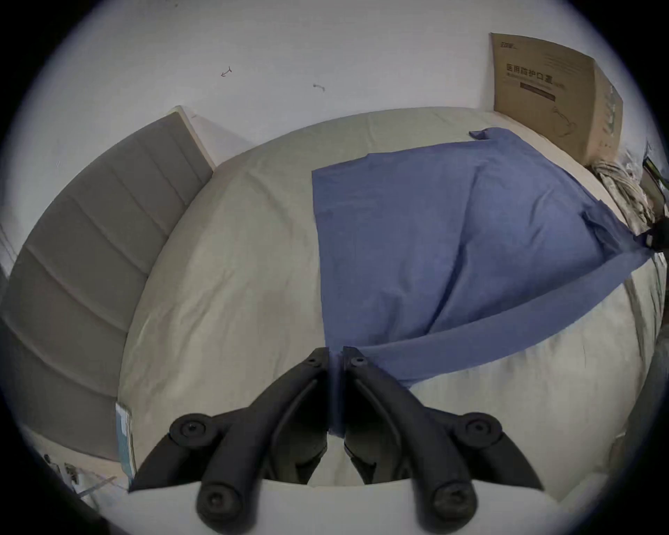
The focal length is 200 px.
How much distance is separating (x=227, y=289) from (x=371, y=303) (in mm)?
196

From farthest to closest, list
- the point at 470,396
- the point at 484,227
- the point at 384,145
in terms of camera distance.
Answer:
the point at 384,145 > the point at 484,227 > the point at 470,396

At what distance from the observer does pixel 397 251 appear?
0.212 meters

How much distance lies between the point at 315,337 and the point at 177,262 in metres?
0.366

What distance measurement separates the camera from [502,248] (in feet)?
0.557

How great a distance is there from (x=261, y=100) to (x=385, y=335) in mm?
936

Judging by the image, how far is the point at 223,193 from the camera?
47.7 cm

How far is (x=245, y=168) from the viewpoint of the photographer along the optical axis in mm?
553

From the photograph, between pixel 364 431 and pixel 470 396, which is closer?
pixel 364 431

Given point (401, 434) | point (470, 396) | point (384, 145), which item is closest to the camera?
point (401, 434)

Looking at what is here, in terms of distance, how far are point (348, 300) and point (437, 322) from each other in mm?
87

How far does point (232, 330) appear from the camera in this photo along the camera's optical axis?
21.0 cm

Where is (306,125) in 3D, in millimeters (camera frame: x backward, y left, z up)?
(-717, 126, 625)

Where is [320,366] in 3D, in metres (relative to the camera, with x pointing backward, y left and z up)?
(-0.087, 0.007, -0.047)

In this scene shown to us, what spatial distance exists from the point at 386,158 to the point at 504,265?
0.294 metres

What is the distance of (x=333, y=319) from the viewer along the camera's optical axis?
18.6cm

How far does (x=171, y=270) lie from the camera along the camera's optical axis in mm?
333

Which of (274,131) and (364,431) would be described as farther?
(274,131)

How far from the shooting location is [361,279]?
20.4 centimetres

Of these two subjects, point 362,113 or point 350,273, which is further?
point 362,113

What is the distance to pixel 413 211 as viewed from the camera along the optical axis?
0.242 meters

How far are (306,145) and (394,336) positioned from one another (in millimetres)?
581

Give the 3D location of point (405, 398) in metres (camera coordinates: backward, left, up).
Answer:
(-0.061, -0.026, -0.049)
